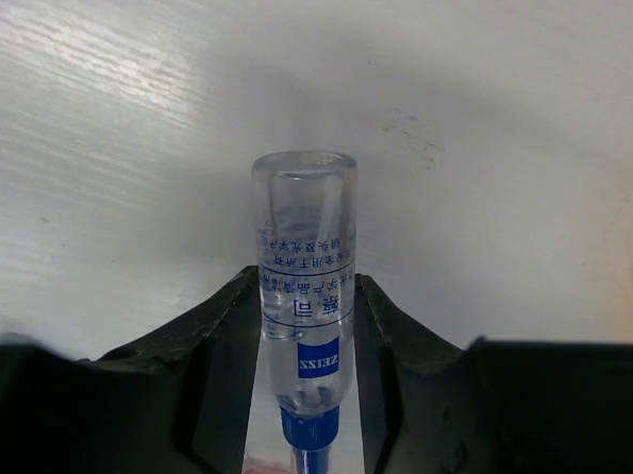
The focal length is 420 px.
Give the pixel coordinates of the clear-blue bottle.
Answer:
[303, 284]

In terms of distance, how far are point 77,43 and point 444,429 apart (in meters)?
0.149

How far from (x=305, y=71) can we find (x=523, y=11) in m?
0.086

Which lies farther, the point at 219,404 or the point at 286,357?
the point at 286,357

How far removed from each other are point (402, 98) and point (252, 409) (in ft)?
0.475

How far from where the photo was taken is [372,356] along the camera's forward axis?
8.6cm

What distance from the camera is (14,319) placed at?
15.5cm

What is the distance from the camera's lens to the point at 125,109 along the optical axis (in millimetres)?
140

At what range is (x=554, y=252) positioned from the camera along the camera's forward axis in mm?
188

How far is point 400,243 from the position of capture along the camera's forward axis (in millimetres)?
173

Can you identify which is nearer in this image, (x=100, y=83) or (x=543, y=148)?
(x=100, y=83)

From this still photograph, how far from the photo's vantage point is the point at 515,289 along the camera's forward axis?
191 millimetres

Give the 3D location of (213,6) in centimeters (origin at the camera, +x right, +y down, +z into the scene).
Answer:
(-3.4, -7.5, 13.5)

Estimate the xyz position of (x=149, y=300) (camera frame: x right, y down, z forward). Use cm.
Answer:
(-6.4, 2.4, 16.1)

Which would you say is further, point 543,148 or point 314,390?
point 543,148

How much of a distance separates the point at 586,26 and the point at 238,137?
0.142 meters

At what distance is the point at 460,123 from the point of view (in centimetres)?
16.2

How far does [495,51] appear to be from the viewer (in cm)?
15.6
